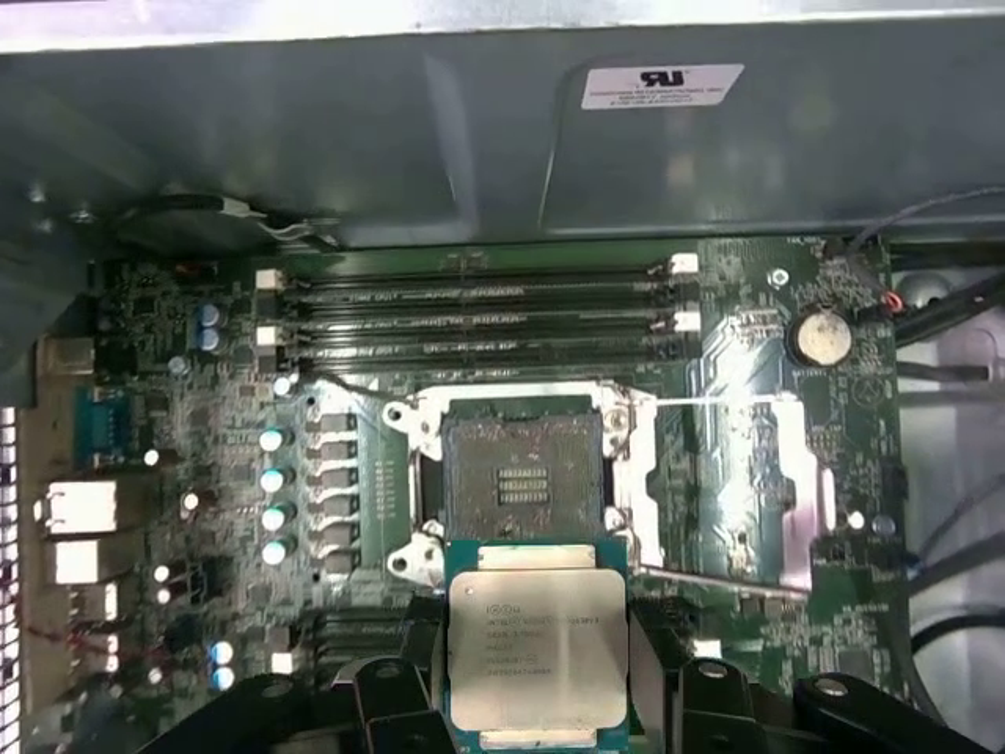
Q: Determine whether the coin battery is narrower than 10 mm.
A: No
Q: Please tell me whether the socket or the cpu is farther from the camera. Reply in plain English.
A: That would be the socket.
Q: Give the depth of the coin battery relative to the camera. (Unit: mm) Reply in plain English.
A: Depth: 230 mm.
